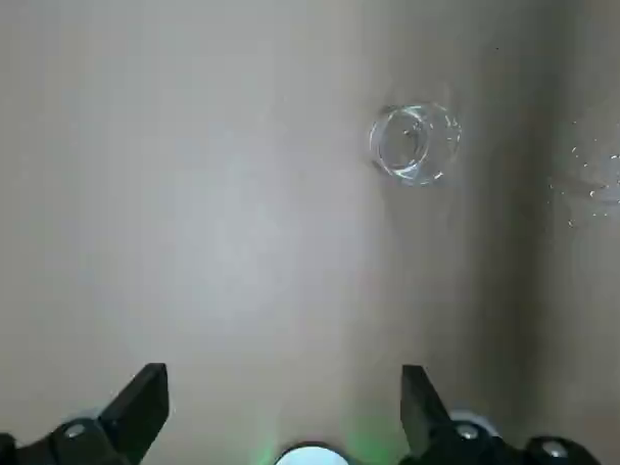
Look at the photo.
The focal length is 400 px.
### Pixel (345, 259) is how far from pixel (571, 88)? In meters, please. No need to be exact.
0.39 meters.

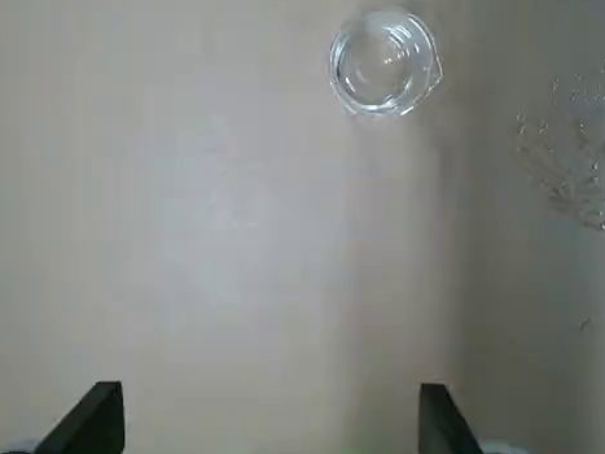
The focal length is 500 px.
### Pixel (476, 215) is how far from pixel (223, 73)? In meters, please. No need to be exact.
0.33 meters.

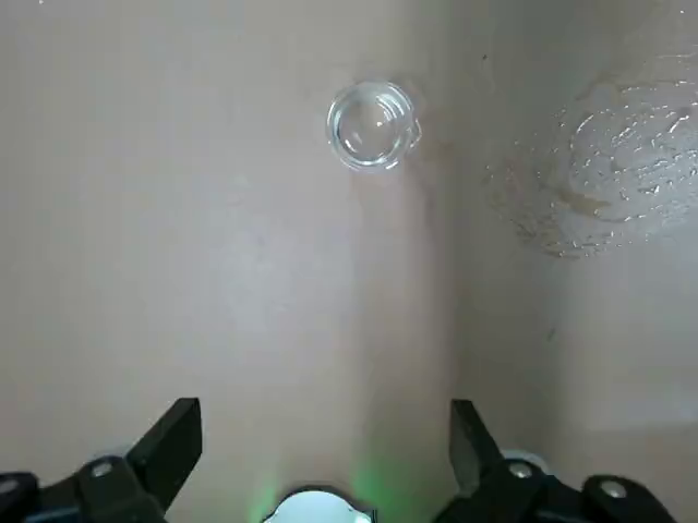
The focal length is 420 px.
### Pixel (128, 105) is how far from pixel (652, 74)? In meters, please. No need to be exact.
0.66 meters.

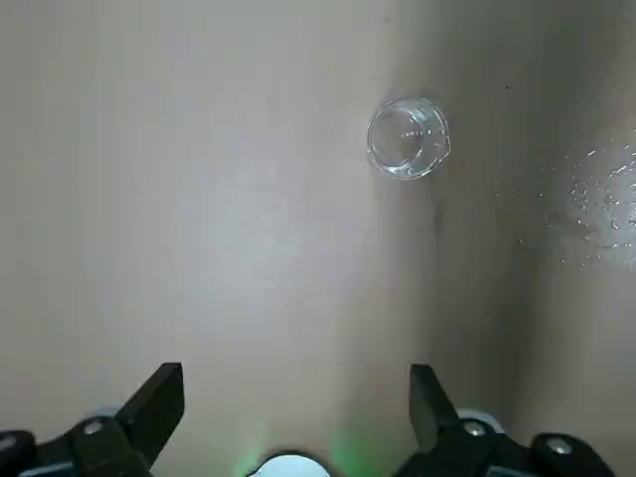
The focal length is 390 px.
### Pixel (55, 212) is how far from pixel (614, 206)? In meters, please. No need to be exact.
0.86 meters.

